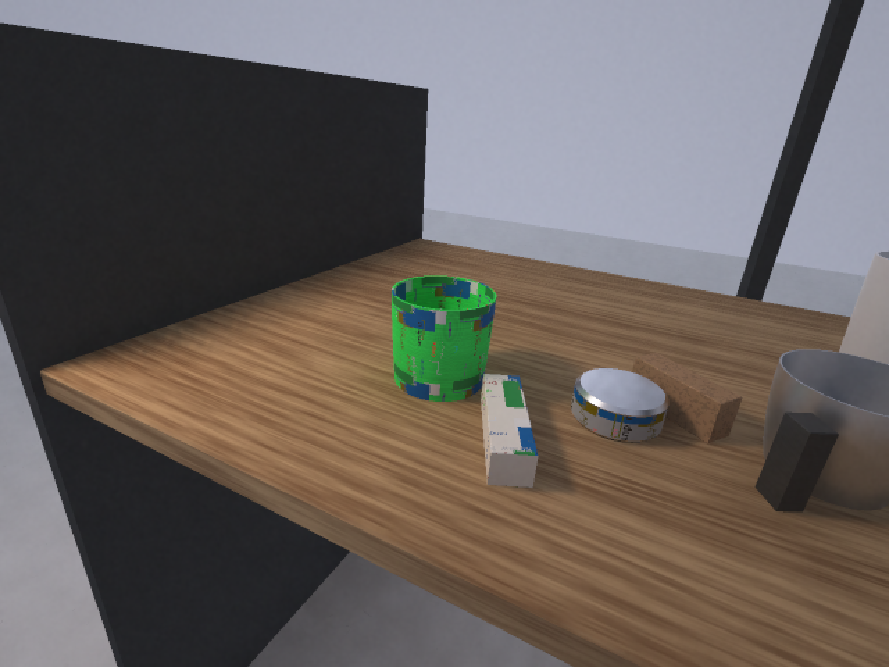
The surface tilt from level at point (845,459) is 82°.
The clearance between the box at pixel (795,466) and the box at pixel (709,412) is 57 millimetres.
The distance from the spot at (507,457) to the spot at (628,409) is 131 millimetres.
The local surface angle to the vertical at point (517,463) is 0°.
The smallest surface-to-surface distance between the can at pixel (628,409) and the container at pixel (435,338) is 91 millimetres.
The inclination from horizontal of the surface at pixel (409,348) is 87°.
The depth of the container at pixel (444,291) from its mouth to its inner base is 95 millimetres.
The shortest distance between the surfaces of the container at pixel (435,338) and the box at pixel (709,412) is 152 millimetres.
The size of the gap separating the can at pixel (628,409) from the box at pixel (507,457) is 52 millimetres.
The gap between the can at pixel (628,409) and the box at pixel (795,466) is 82 millimetres.
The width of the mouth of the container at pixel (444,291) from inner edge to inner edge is 100 millimetres.
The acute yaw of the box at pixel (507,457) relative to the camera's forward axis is 0°.
